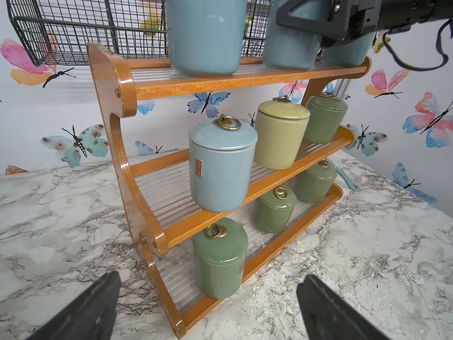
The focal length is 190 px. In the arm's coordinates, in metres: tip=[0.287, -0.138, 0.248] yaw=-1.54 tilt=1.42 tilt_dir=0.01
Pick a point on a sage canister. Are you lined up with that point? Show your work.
Sage canister: at (220, 243)
Where the gripper would land if lowered vertically: below the image
Offset right in the image ≈ 0.030 m
Offset up in the image ≈ 0.108 m
Image right, in the arm's axes = (cos(yaw), sin(yaw)) = (cos(-1.54), sin(-1.54)) = (0.031, -1.000)
Image up, in the arm's axes = (-sin(yaw), cos(yaw)) = (1.000, 0.031)
Move = offset right * image right + offset up * image up = 0.030 * (0.031, -1.000) + 0.108 * (1.000, 0.031) = (0.109, -0.027) m
Target = tip + move = (0.287, -0.138) + (0.109, -0.027) = (0.396, -0.165) m
Length of the move = sqrt(0.109^2 + (-0.027)^2) = 0.112 m
Lined up (within 0.02 m)? 0.112 >= 0.02, so no
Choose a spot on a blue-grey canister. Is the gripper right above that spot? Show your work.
Blue-grey canister: at (222, 137)
Where the gripper would land if lowered vertically: below the image
Offset right in the image ≈ 0.015 m
Offset up in the image ≈ 0.128 m
Image right, in the arm's axes = (cos(yaw), sin(yaw)) = (cos(-1.54), sin(-1.54)) = (0.031, -1.000)
Image up, in the arm's axes = (-sin(yaw), cos(yaw)) = (1.000, 0.031)
Move = offset right * image right + offset up * image up = 0.015 * (0.031, -1.000) + 0.128 * (1.000, 0.031) = (0.128, -0.011) m
Target = tip + move = (0.287, -0.138) + (0.128, -0.011) = (0.415, -0.149) m
Length of the move = sqrt(0.128^2 + (-0.011)^2) = 0.128 m
Lined up (within 0.02 m)? 0.128 >= 0.02, so no
